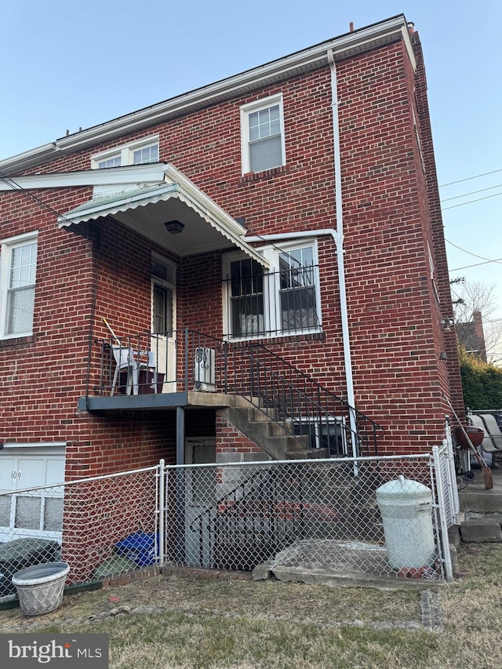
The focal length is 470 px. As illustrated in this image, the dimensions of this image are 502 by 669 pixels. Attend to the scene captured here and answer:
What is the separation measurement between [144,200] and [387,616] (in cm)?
515

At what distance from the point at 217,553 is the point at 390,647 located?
316 cm

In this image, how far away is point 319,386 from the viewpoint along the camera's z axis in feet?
23.5

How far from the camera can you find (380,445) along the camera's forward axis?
6832mm

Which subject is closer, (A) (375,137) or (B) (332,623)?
(B) (332,623)

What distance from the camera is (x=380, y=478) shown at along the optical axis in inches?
255

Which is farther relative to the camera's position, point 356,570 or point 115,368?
point 115,368

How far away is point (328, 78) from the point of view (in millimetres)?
8305

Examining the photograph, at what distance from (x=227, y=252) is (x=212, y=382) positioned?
2374mm

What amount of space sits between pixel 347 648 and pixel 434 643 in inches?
23.1

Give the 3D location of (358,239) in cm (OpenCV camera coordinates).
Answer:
(172, -151, 754)

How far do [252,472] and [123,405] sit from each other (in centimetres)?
193

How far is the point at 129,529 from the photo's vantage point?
6.82 m

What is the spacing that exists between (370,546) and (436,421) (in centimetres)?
212

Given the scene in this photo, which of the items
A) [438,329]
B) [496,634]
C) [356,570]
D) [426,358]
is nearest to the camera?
[496,634]

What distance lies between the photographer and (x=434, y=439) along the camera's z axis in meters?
6.52

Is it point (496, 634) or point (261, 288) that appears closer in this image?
point (496, 634)

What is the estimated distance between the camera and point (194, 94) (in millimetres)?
9297

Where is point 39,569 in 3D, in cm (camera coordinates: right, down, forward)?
(-222, 247, 498)

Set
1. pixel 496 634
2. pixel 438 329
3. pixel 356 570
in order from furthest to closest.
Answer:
pixel 438 329 → pixel 356 570 → pixel 496 634

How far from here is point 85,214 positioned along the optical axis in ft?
20.9

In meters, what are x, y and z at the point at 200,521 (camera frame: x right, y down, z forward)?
(-0.59, 2.19, 5.53)

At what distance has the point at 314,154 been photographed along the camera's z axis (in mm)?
8164
